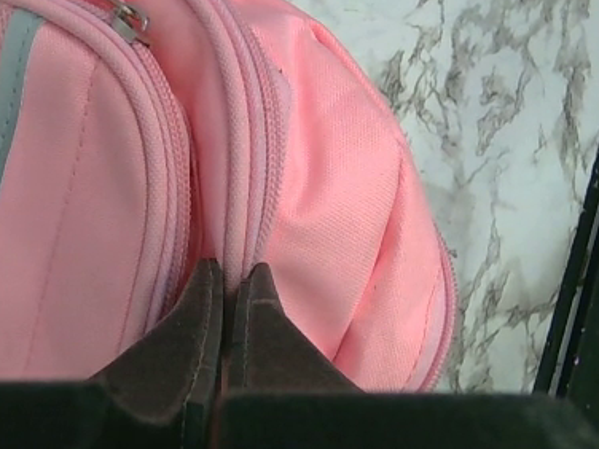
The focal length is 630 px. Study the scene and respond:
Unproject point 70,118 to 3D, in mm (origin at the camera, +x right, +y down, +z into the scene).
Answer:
(-55, -25, 146)

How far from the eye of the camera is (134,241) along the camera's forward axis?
0.142 m

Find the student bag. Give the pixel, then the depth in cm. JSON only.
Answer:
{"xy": [69, 124], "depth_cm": 14.6}

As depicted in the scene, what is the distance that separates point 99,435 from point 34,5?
0.435 ft

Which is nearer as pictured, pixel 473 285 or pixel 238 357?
pixel 238 357

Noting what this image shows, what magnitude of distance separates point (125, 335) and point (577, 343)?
18.22 inches

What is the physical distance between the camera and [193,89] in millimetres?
145

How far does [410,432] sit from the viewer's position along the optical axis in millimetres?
33

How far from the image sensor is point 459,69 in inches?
19.13

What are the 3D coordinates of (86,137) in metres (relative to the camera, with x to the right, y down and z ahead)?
(-0.051, -0.021, 0.146)

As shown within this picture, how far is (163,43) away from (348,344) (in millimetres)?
89

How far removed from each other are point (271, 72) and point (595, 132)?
483 millimetres

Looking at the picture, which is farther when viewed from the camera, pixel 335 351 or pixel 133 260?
pixel 335 351

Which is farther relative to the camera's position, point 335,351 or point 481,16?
point 481,16

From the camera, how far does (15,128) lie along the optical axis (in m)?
0.149

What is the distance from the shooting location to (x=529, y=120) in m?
0.514

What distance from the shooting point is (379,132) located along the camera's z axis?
0.527 ft

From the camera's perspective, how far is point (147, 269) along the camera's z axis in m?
0.141
